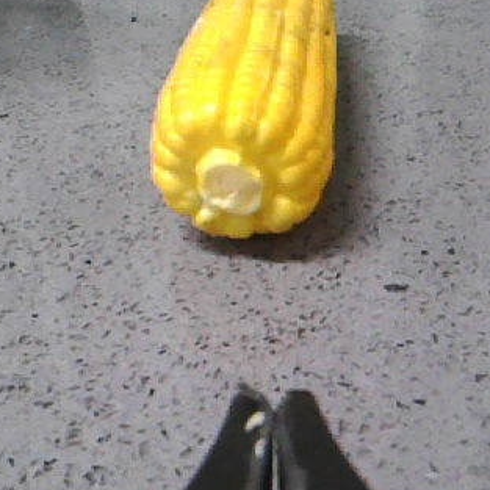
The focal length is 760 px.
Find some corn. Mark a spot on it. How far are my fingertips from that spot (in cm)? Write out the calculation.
Where the fingertips would meet: at (275, 445), depth ~ 11.7 cm
Corn: at (246, 90), depth ~ 19.8 cm
Ahead = object depth - fingertip depth = 19.8 - 11.7 = 8.1 cm
Right of the fingertips ~ -0.7 cm
Down from the fingertips ~ -7.0 cm
Straight-line distance = sqrt(ahead**2 + right**2 + down**2) = sqrt(8.1**2 + (-0.7)**2 + (-7.0)**2) = 10.7 cm
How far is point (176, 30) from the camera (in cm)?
35.1
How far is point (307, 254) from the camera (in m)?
0.22
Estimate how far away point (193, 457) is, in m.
0.16
